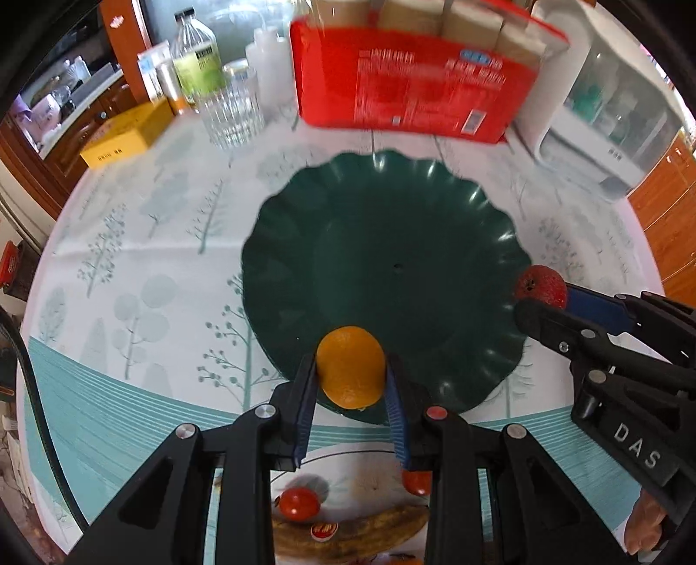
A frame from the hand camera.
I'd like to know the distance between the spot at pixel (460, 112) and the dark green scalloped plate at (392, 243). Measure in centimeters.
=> I get 20.6 centimetres.
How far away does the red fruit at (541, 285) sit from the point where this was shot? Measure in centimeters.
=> Roughly 11.2 centimetres from the viewpoint.
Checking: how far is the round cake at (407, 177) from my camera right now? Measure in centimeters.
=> This image doesn't seem to have a round cake in it.
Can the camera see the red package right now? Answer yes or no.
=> Yes.
